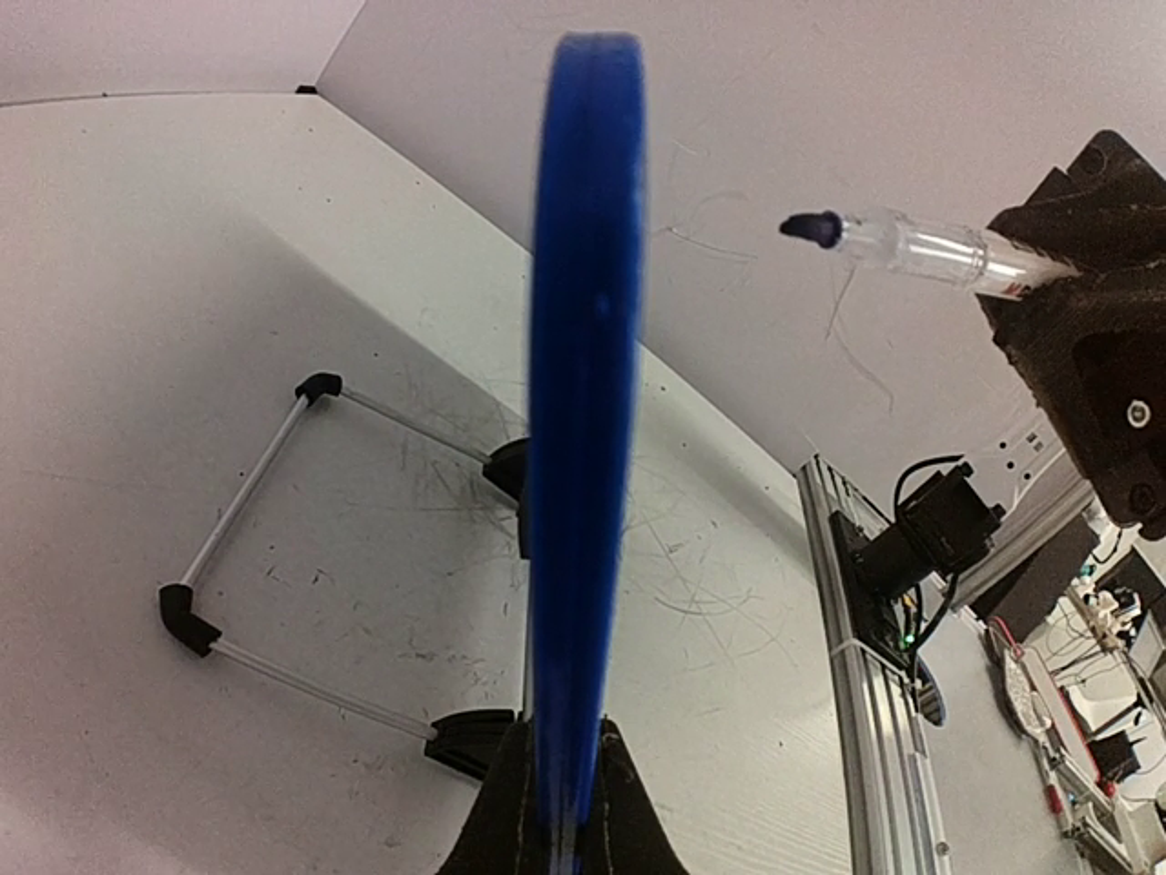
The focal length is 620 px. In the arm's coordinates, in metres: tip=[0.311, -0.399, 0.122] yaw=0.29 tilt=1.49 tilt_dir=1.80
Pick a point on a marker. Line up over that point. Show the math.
Marker: pixel (981, 263)
Going straight down, the gripper lands at: (343, 873)
Offset right in the image ≈ -0.002 m
Offset up in the image ≈ 0.013 m
Image right, in the arm's axes = (cos(yaw), sin(yaw)) = (cos(0.29), sin(0.29)) = (0.958, 0.286)
Image up, in the arm's axes = (-sin(yaw), cos(yaw)) = (-0.286, 0.958)
Move = offset right * image right + offset up * image up = -0.002 * (0.958, 0.286) + 0.013 * (-0.286, 0.958) = (-0.006, 0.012) m
Target = tip + move = (0.311, -0.399) + (-0.006, 0.012) = (0.305, -0.387) m
Length of the move = sqrt((-0.006)^2 + 0.012^2) = 0.013 m
Lined up before moving (within 0.02 m)? 0.013 < 0.02, so yes
